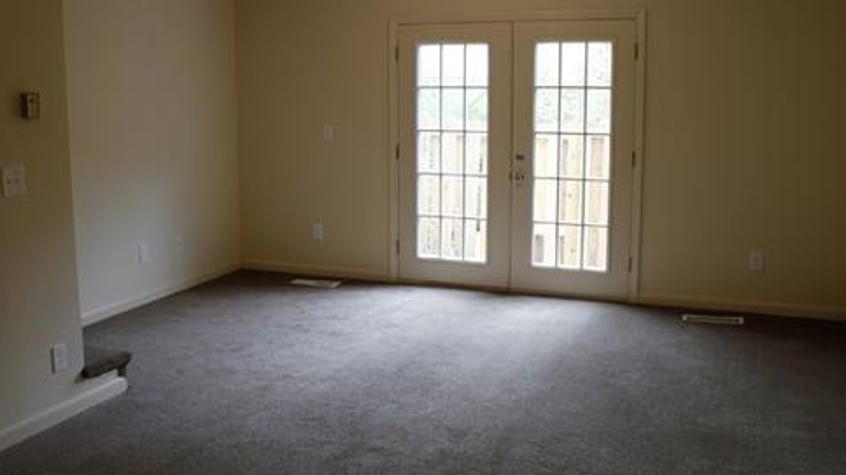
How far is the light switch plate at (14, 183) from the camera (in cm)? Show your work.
Edge pixels: (13, 165), (13, 196)
Physical span ~ 13.7 cm
Span in the image = 196 - 165 = 31 px
Focal length ~ 820 px
Depth = focal length * physical span / span in the image = 820 * 13.7 / 31 = 362.4 cm
